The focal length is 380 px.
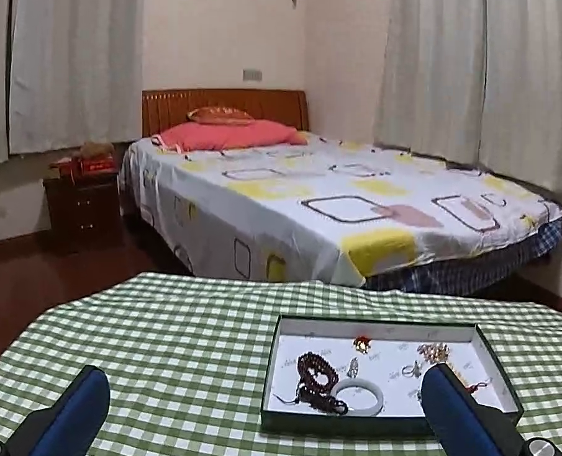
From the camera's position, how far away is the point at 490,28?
161.4 centimetres

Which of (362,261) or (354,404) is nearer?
(354,404)

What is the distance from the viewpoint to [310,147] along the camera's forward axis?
2.445 m

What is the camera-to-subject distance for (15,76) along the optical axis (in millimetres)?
1791

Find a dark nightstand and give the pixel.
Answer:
[81,203]

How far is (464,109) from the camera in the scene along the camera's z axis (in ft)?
6.050

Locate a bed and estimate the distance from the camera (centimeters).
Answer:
[329,210], 102.1 centimeters

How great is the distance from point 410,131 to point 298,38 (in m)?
1.439

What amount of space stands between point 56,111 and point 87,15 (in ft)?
2.191

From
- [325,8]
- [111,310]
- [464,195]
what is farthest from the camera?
[325,8]

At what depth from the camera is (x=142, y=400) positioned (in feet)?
1.419

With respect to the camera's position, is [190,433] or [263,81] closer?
[190,433]

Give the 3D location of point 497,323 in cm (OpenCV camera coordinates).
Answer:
(41.3, 17.1, 62.6)

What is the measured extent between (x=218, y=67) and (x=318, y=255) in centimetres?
236.1

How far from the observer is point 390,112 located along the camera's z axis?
7.625 feet

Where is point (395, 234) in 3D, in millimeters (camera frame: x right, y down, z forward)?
(270, 12, 880)

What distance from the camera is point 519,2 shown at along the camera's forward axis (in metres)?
1.408

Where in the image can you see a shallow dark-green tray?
(341,425)

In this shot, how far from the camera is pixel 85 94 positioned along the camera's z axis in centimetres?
214.8

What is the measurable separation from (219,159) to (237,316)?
1385 mm

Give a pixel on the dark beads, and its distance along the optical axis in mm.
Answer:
(317,371), 504 mm
